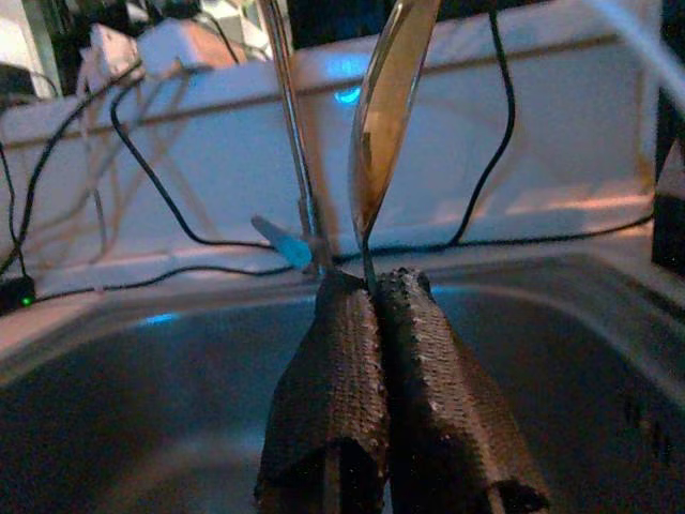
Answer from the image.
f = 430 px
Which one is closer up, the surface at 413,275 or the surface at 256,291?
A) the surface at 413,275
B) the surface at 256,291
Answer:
A
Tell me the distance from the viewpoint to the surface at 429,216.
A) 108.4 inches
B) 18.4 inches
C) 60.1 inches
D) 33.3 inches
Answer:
B
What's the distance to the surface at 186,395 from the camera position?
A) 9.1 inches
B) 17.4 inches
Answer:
B
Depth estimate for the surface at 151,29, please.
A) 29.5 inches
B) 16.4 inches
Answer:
B
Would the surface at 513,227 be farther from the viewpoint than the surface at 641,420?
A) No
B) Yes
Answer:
B
